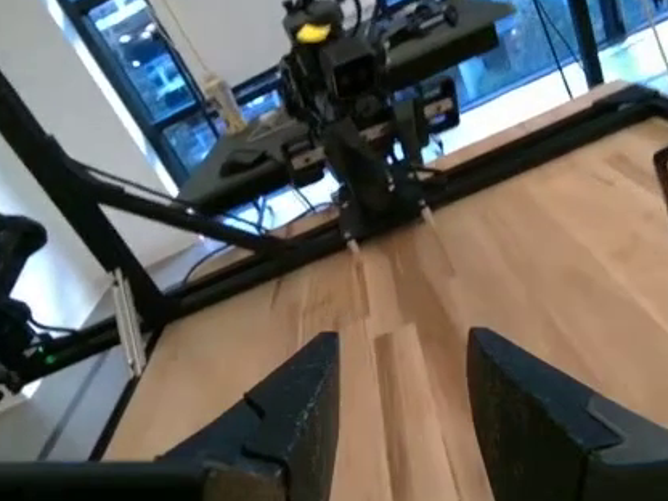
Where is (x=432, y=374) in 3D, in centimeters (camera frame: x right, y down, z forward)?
(8.5, 10.6, 44.0)

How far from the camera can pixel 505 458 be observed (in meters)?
0.08

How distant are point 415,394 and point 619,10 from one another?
11.660 ft

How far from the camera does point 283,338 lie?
0.60 meters

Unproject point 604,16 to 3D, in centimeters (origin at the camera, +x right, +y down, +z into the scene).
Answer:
(166.7, -143.9, 315.8)

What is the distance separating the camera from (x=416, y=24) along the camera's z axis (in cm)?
103.4

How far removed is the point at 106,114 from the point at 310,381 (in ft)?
12.32

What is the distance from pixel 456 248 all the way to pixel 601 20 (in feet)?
10.71

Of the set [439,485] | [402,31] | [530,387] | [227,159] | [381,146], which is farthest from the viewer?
[227,159]

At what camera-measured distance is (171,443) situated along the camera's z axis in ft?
1.73

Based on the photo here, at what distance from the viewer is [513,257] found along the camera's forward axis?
0.53 metres

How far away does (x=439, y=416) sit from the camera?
399 mm

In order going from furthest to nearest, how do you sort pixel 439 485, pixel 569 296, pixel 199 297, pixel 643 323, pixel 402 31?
pixel 402 31 → pixel 199 297 → pixel 569 296 → pixel 643 323 → pixel 439 485

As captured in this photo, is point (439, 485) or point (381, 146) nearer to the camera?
point (439, 485)

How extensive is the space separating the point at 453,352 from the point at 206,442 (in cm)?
41.3

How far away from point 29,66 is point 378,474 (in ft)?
12.00

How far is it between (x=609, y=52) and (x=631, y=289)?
3554 millimetres

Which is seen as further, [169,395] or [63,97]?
[63,97]

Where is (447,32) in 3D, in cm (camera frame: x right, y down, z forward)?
(20.7, -39.5, 94.7)

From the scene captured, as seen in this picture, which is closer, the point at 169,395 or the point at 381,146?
the point at 381,146

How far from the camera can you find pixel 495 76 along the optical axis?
328.1 cm

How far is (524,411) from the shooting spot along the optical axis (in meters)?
0.07

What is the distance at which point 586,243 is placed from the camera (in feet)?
1.62
